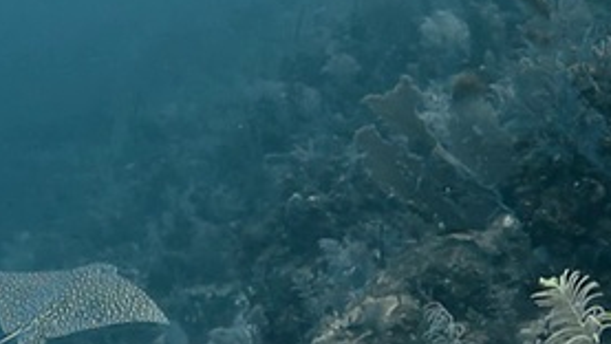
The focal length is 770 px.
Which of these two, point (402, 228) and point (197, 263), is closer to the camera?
point (402, 228)

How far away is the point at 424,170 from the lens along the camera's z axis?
6.87 metres

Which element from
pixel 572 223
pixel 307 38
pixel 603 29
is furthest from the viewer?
pixel 307 38

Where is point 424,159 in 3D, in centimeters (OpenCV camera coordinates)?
(102, -10, 697)

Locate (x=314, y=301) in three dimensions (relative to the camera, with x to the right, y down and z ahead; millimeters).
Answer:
(68, 1219, 7347)

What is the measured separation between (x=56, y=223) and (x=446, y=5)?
1002 cm

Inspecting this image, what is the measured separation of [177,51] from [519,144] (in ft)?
75.9

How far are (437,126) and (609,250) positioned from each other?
97.7 inches

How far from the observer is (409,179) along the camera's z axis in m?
6.87

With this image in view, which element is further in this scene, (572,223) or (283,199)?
(283,199)

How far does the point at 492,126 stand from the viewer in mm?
6580

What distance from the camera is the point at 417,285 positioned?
5846 millimetres

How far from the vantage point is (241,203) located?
43.1 feet

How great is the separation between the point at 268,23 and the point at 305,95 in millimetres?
12223

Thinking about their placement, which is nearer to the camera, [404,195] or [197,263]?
[404,195]

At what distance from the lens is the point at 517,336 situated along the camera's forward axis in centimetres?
518

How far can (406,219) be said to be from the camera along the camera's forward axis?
7.74 m

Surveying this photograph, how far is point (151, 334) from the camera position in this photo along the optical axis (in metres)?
11.0

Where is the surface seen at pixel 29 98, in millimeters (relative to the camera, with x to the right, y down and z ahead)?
(-11731, -3163, 31787)

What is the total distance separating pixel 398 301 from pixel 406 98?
216 centimetres

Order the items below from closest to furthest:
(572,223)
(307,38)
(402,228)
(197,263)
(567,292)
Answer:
(567,292) → (572,223) → (402,228) → (197,263) → (307,38)

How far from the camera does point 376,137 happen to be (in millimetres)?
6724

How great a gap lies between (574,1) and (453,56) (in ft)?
8.13
